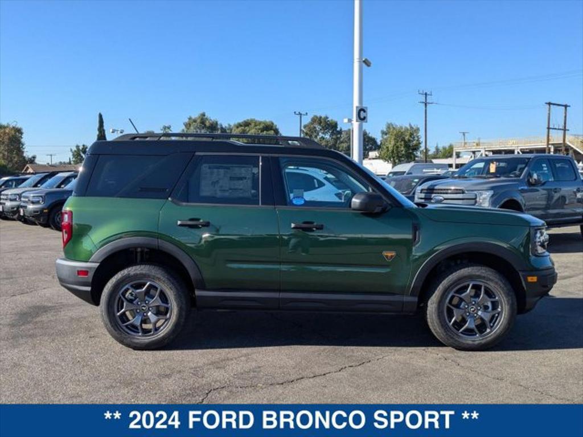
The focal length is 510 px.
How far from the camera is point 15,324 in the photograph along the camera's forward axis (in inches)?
221

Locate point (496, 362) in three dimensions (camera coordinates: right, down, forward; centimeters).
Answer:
(184, 129, 458)

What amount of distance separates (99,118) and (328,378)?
2772 centimetres

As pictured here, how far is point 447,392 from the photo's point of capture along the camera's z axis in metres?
3.91

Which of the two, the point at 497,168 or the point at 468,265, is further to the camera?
the point at 497,168

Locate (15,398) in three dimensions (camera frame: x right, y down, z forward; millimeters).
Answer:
(-2025, 1316, 3748)

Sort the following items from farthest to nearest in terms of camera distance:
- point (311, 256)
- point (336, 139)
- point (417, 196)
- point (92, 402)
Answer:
point (336, 139) > point (417, 196) > point (311, 256) > point (92, 402)

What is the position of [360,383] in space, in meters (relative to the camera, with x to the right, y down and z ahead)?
(0.55, 1.31, 4.07)

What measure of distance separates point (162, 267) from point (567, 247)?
1004cm

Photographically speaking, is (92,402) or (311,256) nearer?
(92,402)

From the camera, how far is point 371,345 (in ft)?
16.5

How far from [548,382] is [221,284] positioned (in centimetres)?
289

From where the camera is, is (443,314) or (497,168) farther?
(497,168)

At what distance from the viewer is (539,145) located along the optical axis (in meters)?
76.8

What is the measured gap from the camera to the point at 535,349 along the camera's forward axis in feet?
16.1

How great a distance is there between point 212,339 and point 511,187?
742 cm

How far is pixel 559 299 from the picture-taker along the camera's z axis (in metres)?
6.74

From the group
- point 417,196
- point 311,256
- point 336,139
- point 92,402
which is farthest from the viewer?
point 336,139

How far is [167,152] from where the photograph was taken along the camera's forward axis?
490 cm

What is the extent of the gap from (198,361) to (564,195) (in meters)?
9.63

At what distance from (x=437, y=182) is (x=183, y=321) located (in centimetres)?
734

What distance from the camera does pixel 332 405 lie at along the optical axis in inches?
144

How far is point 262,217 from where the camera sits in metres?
4.72
